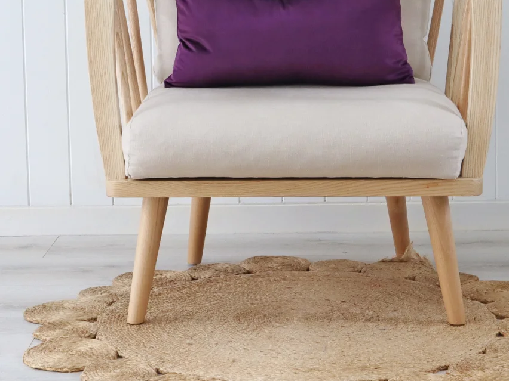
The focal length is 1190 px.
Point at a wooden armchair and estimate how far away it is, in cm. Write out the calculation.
Pixel: (435, 194)
Edge pixels: (97, 119), (491, 116)
Apparent span = √((491 - 97)² + (119 - 116)²) = 394 px
Actual span ≈ 70.9 cm
Distance = focal length × actual span / apparent span = 1190 × 70.9 / 394 = 214.1 cm
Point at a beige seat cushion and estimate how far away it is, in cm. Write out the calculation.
Pixel: (297, 132)
Edge pixels: (122, 135), (464, 130)
Apparent span = √((464 - 122)² + (135 - 130)²) = 342 px
Actual span ≈ 59.7 cm
Distance = focal length × actual span / apparent span = 1190 × 59.7 / 342 = 207.7 cm
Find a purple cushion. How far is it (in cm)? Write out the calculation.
Pixel: (290, 27)
Edge pixels: (177, 31), (399, 24)
Apparent span = √((399 - 177)² + (31 - 24)²) = 222 px
Actual span ≈ 42.7 cm
Distance = focal length × actual span / apparent span = 1190 × 42.7 / 222 = 228.9 cm
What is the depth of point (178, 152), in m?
2.064
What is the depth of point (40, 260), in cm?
270.9
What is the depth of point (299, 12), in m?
2.261
